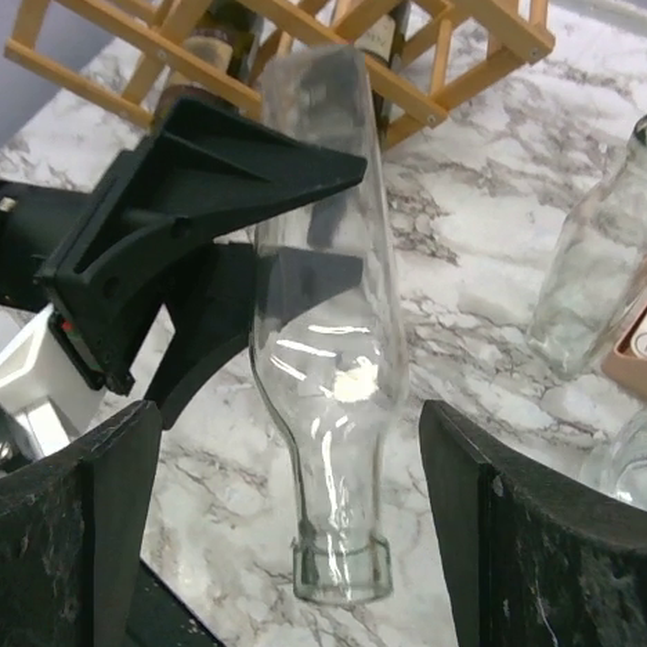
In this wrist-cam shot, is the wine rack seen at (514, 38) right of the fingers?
Yes.
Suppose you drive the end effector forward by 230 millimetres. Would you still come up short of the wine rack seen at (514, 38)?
Yes.
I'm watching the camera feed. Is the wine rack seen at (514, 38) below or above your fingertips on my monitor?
Above.
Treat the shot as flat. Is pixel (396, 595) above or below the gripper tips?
Below.
